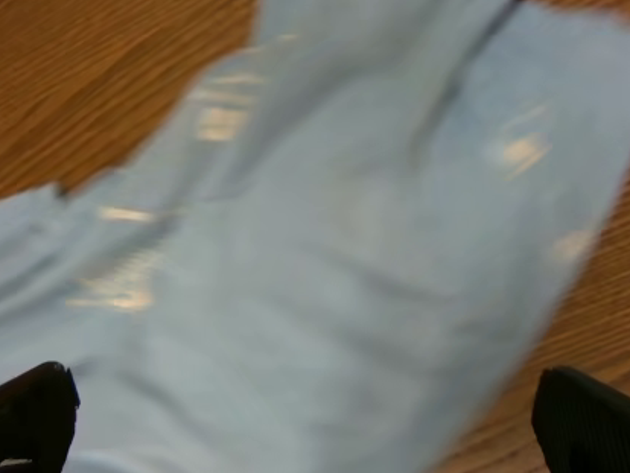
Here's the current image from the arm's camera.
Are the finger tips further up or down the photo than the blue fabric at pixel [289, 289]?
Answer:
down
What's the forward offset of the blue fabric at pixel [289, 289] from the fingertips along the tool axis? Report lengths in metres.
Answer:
0.170
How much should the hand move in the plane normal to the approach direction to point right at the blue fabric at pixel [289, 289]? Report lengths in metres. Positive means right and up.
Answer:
(-0.010, -0.090)
